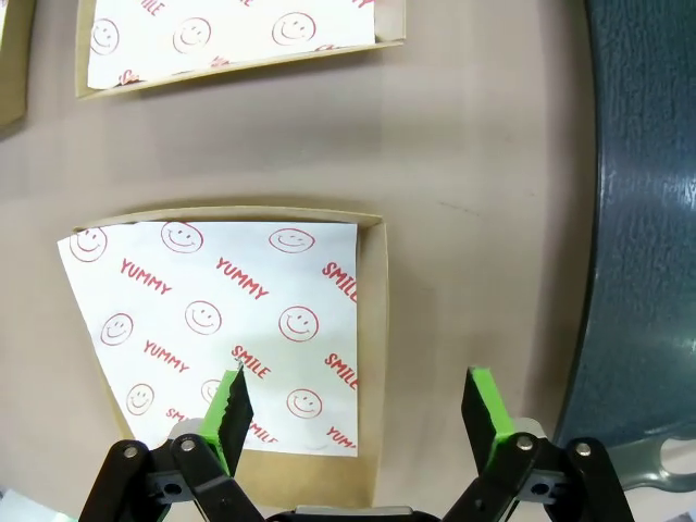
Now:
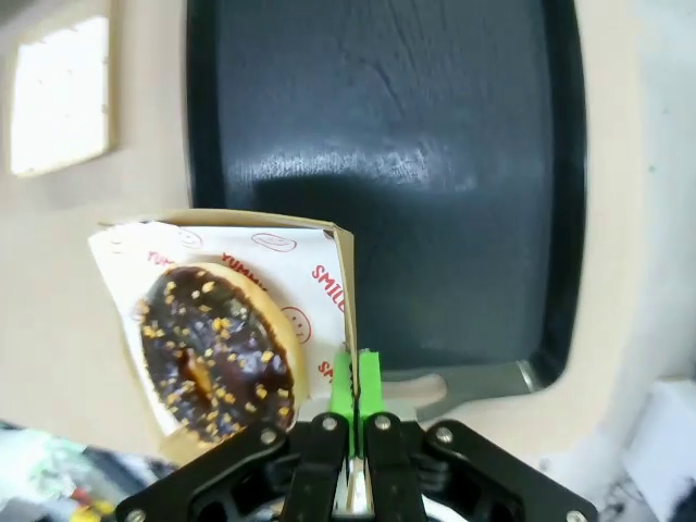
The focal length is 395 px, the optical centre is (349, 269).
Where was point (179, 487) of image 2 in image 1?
on the gripper
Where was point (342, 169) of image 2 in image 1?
out of view
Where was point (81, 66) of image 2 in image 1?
out of view
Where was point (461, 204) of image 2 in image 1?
out of view
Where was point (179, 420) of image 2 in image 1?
out of view
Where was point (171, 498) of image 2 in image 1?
on the gripper
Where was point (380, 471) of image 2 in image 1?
on the gripper
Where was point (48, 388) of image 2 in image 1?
hidden
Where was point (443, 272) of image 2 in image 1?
out of view
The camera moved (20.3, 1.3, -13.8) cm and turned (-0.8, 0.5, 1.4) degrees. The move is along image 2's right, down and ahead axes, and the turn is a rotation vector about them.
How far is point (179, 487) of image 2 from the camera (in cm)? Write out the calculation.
Match in image 1: it moves with the camera, so can't triangulate
Depth by eye: about 7.4 cm
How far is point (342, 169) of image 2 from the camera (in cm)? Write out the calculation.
Match in image 1: out of view, so can't triangulate
Depth by eye: about 27.6 cm
